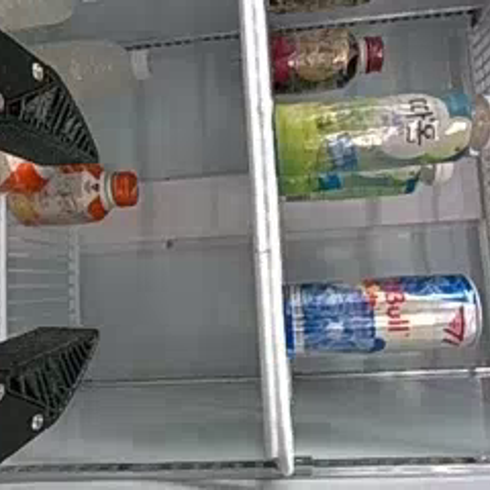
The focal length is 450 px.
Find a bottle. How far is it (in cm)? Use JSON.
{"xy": [321, 56], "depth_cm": 48.2}
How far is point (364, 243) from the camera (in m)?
0.604
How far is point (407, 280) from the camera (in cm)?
30.7
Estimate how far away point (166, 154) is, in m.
0.644
